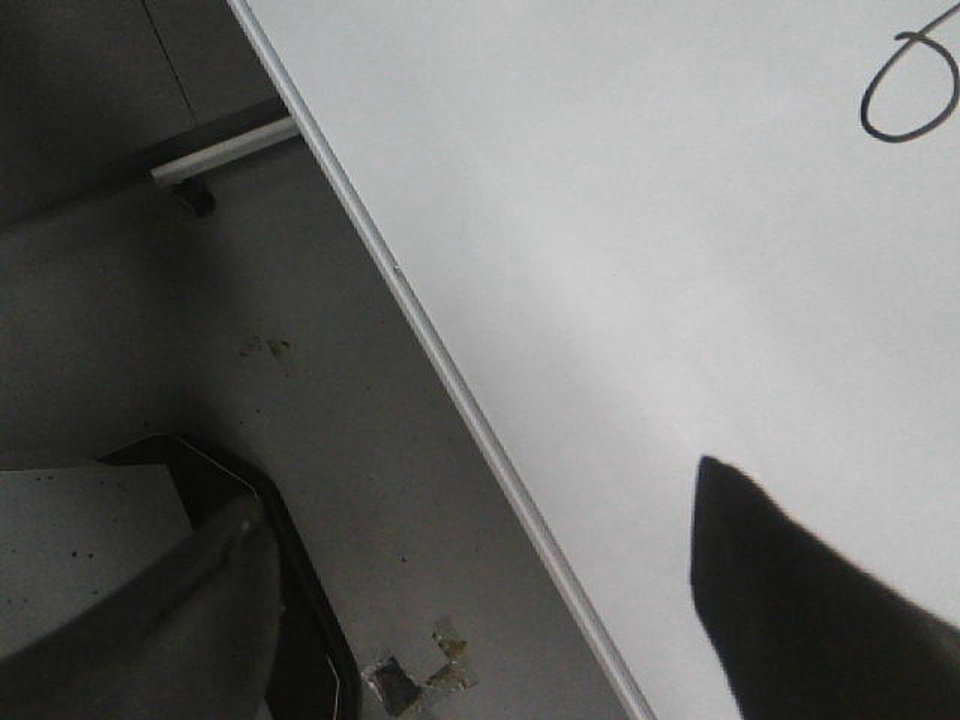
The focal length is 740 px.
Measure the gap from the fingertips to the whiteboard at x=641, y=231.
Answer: 27 cm
